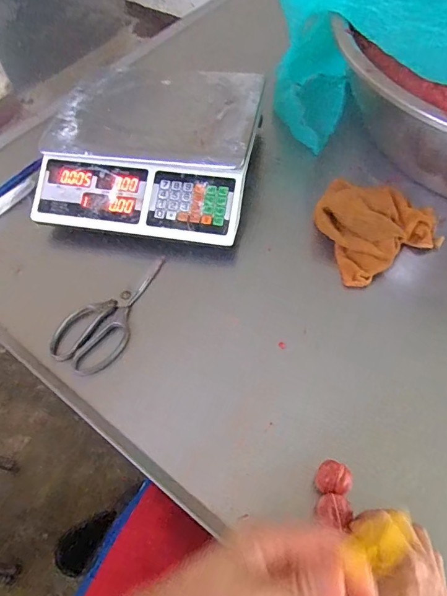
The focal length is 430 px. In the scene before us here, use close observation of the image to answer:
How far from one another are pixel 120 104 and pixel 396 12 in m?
0.454

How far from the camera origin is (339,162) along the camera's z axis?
77.2 cm

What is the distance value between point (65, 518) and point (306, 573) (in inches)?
45.13

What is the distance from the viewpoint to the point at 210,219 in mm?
636

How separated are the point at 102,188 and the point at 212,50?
47.3 cm

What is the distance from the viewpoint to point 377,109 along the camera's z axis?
71.5 centimetres

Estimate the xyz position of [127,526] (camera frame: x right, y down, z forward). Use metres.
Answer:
(-0.116, 0.274, 0.521)

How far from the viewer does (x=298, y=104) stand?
79.1 centimetres

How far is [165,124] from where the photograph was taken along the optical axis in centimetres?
68.1

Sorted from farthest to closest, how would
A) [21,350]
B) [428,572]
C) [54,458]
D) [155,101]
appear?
[54,458] → [155,101] → [21,350] → [428,572]

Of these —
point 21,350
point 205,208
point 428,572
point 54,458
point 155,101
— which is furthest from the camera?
point 54,458

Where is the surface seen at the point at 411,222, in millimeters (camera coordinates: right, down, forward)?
(274, -110, 632)

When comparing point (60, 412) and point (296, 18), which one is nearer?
point (296, 18)

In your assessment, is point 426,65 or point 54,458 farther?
point 54,458

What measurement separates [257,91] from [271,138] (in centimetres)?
11.5

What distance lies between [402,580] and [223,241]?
1.453ft

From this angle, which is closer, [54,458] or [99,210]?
[99,210]

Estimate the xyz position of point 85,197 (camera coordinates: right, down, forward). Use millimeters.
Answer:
(-212, -153, 666)

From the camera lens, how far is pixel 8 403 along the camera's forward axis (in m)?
1.336

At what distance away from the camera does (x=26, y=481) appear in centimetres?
121.7

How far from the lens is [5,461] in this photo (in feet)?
3.974

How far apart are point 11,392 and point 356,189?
46.81 inches

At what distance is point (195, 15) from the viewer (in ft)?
3.578
